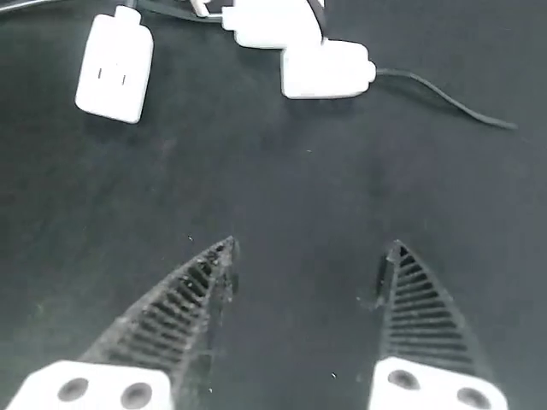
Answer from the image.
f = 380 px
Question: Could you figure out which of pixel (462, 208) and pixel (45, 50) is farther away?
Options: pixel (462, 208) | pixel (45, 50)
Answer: pixel (462, 208)

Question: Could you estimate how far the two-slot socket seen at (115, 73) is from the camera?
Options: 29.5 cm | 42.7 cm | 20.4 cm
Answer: 20.4 cm

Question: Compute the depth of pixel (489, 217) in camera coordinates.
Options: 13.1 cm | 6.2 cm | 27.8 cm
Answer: 27.8 cm

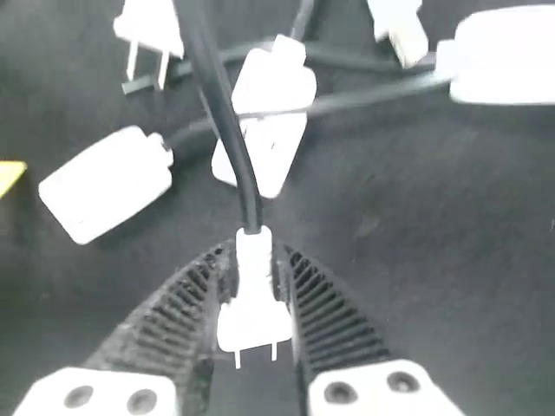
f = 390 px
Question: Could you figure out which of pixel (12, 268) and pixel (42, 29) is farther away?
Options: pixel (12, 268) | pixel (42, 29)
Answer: pixel (12, 268)

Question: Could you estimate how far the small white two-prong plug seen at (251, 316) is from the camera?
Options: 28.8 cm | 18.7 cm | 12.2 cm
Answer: 12.2 cm

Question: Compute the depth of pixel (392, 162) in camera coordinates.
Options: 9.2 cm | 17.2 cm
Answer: 17.2 cm

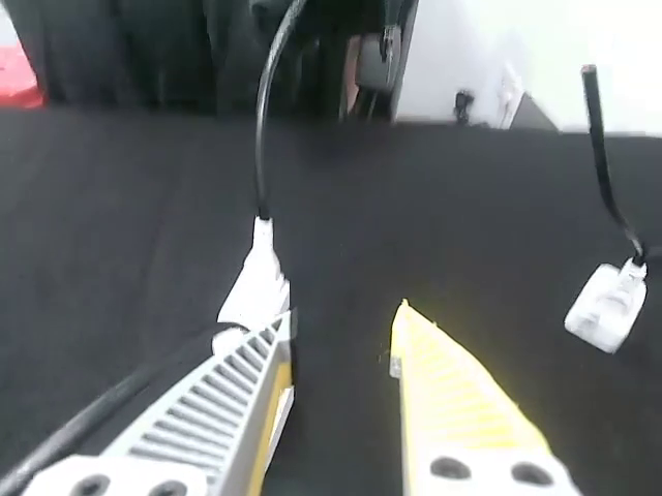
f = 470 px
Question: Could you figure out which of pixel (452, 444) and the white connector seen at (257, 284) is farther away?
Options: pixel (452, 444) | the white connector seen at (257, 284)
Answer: the white connector seen at (257, 284)

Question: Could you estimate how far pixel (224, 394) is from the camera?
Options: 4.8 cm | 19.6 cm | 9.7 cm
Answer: 9.7 cm

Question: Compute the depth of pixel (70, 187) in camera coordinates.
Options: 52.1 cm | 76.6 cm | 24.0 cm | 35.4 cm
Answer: 35.4 cm

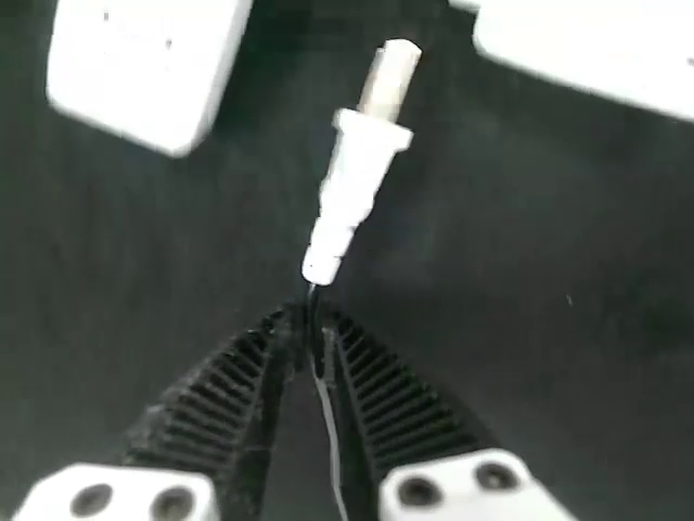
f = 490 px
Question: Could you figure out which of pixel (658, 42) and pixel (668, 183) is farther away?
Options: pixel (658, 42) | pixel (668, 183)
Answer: pixel (668, 183)

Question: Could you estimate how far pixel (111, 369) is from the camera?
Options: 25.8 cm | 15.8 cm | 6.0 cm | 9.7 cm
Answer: 15.8 cm

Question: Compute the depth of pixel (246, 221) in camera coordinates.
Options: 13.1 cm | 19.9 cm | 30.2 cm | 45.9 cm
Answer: 13.1 cm

